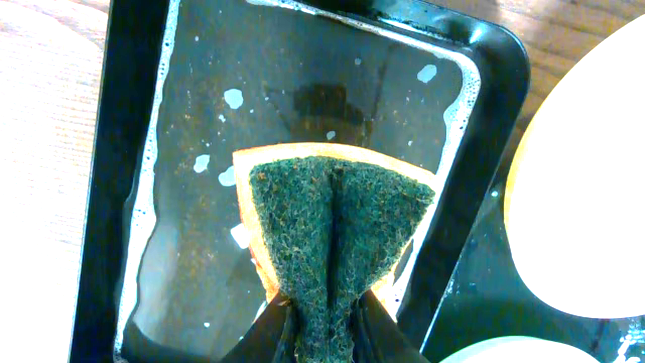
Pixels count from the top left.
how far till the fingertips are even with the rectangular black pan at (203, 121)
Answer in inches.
Something like 4.3 inches.

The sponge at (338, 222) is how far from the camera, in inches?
3.5 inches or so.

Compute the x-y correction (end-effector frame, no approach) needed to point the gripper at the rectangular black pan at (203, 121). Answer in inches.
You'd go 2.7 inches left and 0.9 inches up.

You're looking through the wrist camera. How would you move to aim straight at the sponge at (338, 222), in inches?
0.2 inches right and 0.9 inches up, then it's aligned.

